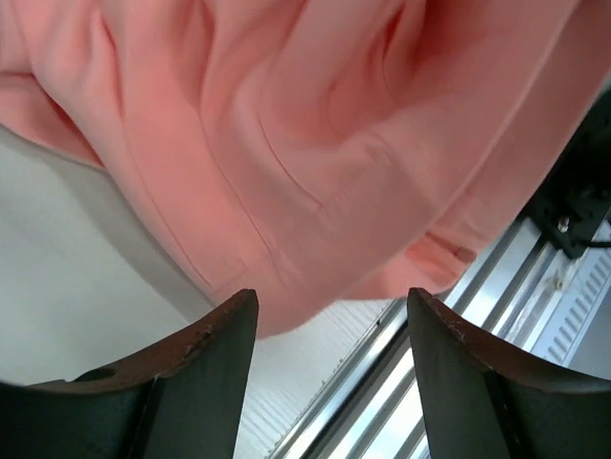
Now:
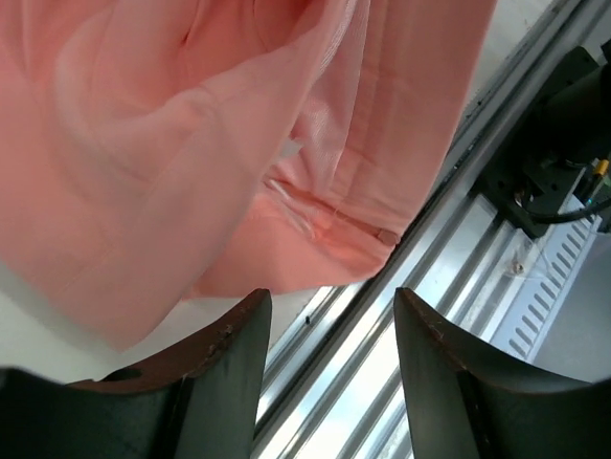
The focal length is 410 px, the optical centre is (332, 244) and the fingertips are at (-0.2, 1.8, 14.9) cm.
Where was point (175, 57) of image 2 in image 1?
[328, 104]
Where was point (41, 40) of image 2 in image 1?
[215, 80]
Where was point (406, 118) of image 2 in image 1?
[505, 163]
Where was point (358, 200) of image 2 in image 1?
[449, 223]
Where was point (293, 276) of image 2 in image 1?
[395, 284]
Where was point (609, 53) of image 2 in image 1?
out of view
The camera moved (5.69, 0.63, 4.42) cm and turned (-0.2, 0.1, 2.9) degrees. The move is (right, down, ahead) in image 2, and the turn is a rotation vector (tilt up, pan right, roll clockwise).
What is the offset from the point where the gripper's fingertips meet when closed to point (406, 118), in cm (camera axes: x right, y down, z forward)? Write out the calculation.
In image 1: (505, 163)
Lens distortion: small
With the camera's turn undone = (505, 163) rotated by (0.2, -0.1, -2.9) degrees = (500, 153)
Disparity in x = 500 − 406 = 94 px
Pixels from centre = 500 − 332 = 168 px
Depth = (focal length × move right − pixels from centre × move ahead) ÷ disparity = (410 × 5.69 − 168 × 4.42) ÷ 94 = (2332.9 − 742.56) ÷ 94 = 1590.34 ÷ 94 = 16.9 cm
Right of the camera = (x − centre x) × depth ÷ focal length = (406 − 332) × 16.9 ÷ 410 = 3.1 cm
Down from the camera = (y − centre y) × depth ÷ focal length = (118 − 244) × 16.9 ÷ 410 = -5.2 cm
From the fingertips = (right, down, depth) − fingertips = (3.1, -5.2, 16.9) − (-0.2, 1.8, 14.9) = (3.3, -7.0, 2.0) cm
Between the fingers? no
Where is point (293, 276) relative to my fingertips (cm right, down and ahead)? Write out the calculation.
In image 1: (395, 284)
Lens distortion: small
With the camera's turn undone = (395, 284) rotated by (0.2, -0.1, -2.9) degrees = (396, 279)
Disparity in x = 396 − 293 = 103 px
Pixels from centre = 396 − 332 = 64 px
Depth = (focal length × move right − pixels from centre × move ahead) ÷ disparity = (410 × 5.69 − 64 × 4.42) ÷ 103 = (2332.9 − 282.88) ÷ 103 = 2050.02 ÷ 103 = 19.9 cm
Right of the camera = (x − centre x) × depth ÷ focal length = (293 − 332) × 19.9 ÷ 410 = -1.9 cm
Down from the camera = (y − centre y) × depth ÷ focal length = (276 − 244) × 19.9 ÷ 410 = 1.6 cm
From the fingertips = (right, down, depth) − fingertips = (-1.9, 1.6, 19.9) − (-0.2, 1.8, 14.9) = (-1.7, -0.2, 5.0) cm
Between the fingers? no
